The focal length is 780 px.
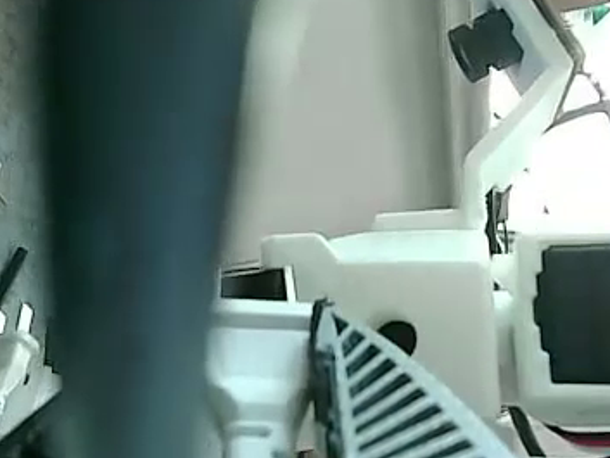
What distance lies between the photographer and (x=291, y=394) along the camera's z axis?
119 mm

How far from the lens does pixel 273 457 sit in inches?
4.43

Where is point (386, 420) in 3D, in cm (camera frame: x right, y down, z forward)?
(1.0, 2.4, 10.0)

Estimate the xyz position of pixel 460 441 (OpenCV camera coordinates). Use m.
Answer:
(0.019, 0.025, 0.095)

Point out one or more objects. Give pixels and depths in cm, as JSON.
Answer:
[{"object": "white plug", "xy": [256, 417], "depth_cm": 11.6}]

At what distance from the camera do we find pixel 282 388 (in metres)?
0.119

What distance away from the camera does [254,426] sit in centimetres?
11.5

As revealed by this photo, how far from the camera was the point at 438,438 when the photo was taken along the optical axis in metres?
0.096

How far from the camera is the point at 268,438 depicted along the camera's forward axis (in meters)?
0.114

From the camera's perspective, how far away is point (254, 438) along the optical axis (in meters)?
0.114

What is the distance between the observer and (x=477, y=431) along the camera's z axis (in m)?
0.097
